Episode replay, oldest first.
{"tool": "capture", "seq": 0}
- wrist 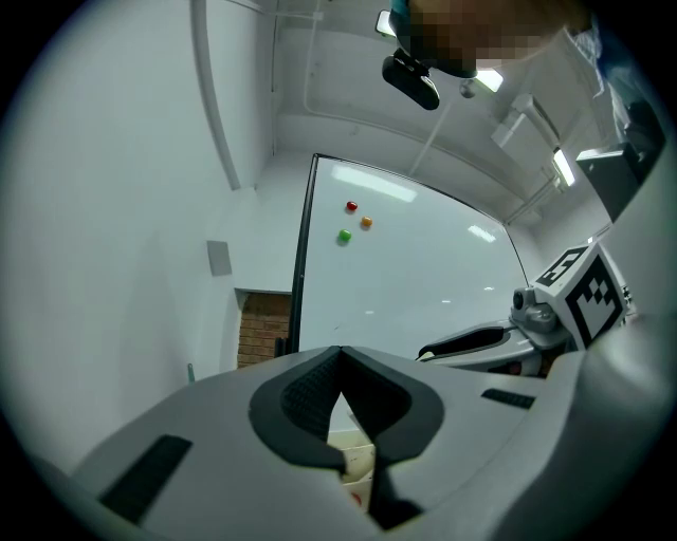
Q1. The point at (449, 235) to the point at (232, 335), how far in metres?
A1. 1.214

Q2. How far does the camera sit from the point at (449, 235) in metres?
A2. 0.465

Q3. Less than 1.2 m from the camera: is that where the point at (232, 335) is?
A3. Yes

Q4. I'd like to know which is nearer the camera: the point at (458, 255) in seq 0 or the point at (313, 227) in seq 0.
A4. point at (313, 227) in seq 0

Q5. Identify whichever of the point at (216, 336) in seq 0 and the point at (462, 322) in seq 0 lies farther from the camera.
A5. point at (216, 336) in seq 0

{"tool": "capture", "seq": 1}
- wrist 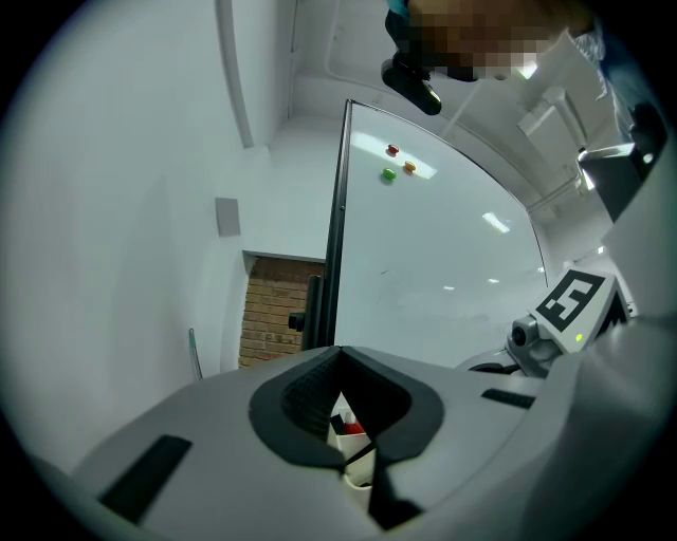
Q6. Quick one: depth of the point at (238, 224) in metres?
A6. 0.789

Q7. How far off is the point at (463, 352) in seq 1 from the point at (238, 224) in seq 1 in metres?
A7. 1.047

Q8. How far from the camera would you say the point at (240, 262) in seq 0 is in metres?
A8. 0.967

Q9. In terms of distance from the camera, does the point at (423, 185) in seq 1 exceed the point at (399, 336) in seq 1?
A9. Yes

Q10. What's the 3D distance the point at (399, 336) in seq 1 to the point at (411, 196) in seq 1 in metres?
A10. 0.256

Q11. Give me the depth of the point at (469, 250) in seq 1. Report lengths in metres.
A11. 0.286

